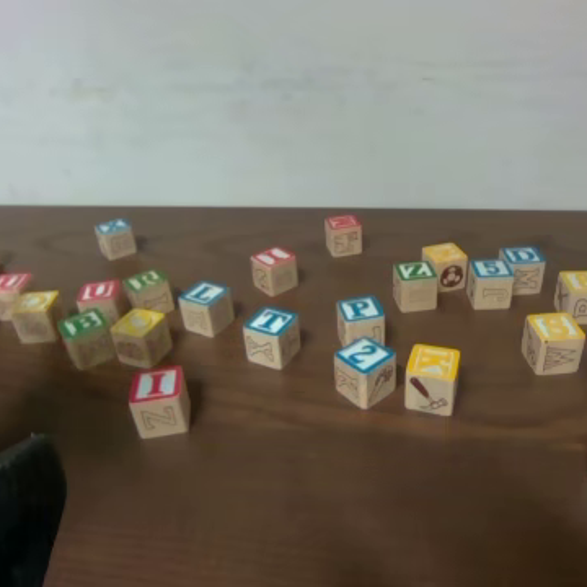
> Check whether the cube seen at [366, 361] measures more than 8.8 cm from side to side. (yes/no)
No
> What's the camera depth reading for the cube seen at [366, 361]?
Around 33.5 cm.
